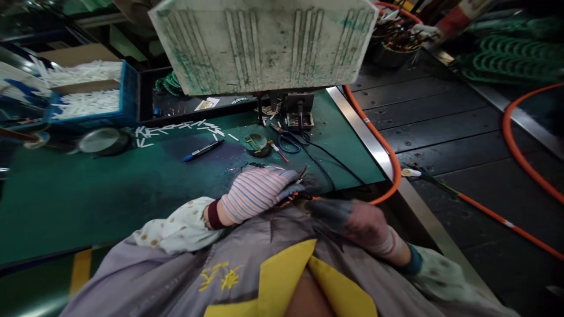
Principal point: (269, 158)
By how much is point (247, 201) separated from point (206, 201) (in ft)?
0.368

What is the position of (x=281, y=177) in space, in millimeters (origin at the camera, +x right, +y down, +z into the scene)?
(18, 39, 218)

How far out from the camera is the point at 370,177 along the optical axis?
36.5 centimetres

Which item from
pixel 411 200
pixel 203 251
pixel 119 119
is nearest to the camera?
pixel 203 251

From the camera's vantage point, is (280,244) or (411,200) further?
(411,200)

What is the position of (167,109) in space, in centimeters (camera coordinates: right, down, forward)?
(-34.3, -21.6, 46.9)

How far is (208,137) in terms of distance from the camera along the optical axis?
0.428m

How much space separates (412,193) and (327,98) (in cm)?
42.6

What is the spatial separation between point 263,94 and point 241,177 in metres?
0.246

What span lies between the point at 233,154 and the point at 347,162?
0.318 meters

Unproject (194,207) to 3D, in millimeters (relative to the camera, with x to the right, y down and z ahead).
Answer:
(-131, 113, 244)

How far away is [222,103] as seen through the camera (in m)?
0.470

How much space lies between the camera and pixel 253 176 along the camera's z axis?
0.728ft

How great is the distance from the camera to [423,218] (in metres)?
0.333

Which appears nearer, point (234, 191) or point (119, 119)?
point (234, 191)

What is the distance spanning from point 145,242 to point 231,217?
16.8 centimetres

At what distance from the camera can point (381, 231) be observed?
0.628 ft

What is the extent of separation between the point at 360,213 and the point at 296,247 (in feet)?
0.361

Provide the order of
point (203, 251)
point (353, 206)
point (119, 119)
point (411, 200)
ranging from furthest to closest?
point (119, 119), point (411, 200), point (203, 251), point (353, 206)

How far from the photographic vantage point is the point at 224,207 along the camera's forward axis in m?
0.215

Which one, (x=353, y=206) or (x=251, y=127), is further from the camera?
(x=251, y=127)

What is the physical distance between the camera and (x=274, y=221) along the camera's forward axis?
307 mm

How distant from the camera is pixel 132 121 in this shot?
407 mm
